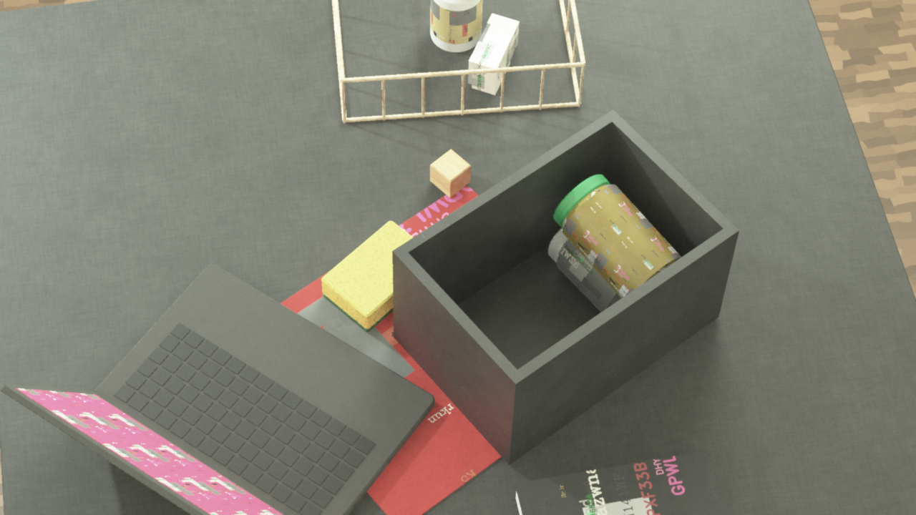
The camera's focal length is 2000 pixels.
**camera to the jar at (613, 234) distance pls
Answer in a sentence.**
Looking through the camera, the jar at (613, 234) is about 6.9 ft away.

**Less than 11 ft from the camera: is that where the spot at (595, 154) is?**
yep

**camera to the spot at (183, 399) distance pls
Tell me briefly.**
The depth at the spot at (183, 399) is 7.0 ft.

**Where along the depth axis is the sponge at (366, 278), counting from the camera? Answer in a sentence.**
In this image, the depth of the sponge at (366, 278) is roughly 7.2 ft.

